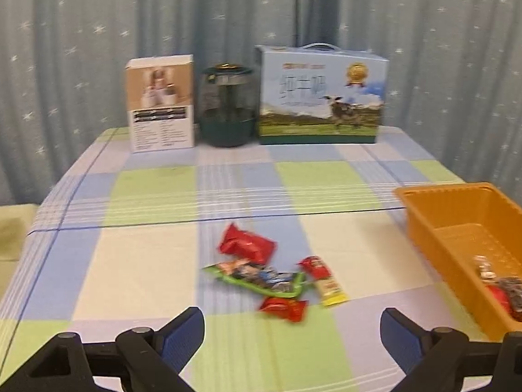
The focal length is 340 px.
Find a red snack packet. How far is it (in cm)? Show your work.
Pixel: (244, 244)
Edges: (223, 236), (270, 257)
Size in the image = √((270 − 223)² + (257 − 236)²) = 51 px
Physical size ≈ 6.3 cm
Depth = focal length × physical size ÷ size in the image = 340 × 6.3 ÷ 51 = 42.0 cm
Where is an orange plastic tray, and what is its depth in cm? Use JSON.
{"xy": [458, 223], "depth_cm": 51.6}
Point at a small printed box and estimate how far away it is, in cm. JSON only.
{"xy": [158, 83], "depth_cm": 58.5}
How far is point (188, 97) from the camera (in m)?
0.620
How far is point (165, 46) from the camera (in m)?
0.722
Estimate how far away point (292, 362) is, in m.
0.310
